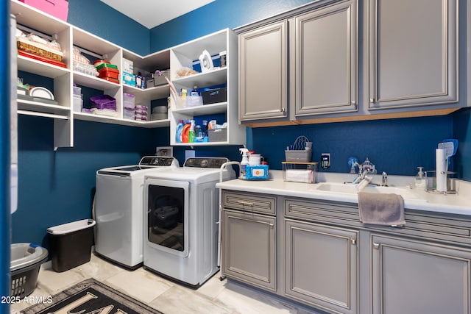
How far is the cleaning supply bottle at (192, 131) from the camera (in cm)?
257.6
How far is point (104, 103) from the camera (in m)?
2.51
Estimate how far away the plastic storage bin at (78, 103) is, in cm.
221.7
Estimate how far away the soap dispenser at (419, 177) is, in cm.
160.6
